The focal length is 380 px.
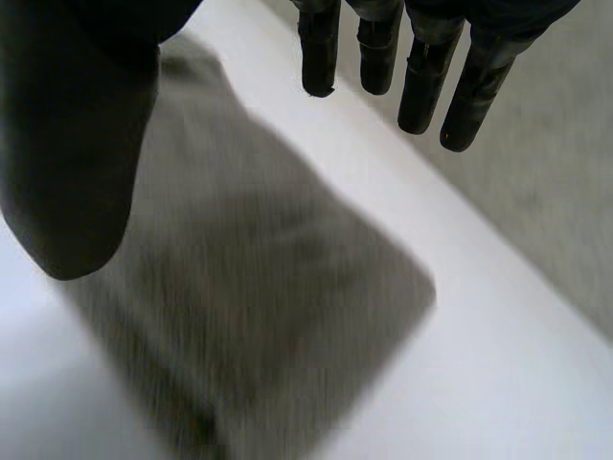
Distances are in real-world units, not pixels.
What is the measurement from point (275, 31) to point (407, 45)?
24.5cm

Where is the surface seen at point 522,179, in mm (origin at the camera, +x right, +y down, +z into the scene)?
(348, -75, 595)

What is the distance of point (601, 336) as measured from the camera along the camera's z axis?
22.19 inches

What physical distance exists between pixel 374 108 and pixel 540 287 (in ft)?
1.365

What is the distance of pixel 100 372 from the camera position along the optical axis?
0.279m

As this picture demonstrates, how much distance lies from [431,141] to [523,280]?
0.277 meters

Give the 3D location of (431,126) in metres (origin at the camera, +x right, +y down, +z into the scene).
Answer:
(0.227, -0.177, 0.666)

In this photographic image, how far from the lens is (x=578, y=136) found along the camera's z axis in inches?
21.39

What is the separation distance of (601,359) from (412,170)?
1.247ft

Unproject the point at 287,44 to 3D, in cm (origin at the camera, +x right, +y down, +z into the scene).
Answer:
(-2.8, -33.5, 69.1)

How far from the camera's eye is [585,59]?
0.525 meters

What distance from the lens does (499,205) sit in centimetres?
62.2

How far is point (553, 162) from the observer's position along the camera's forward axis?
566mm

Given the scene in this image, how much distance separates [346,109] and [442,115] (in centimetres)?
16.9

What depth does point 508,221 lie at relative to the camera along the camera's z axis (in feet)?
2.027

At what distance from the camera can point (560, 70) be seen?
543 millimetres

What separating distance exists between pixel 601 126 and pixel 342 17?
0.485 meters

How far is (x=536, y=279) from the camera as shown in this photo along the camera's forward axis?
58.5 centimetres
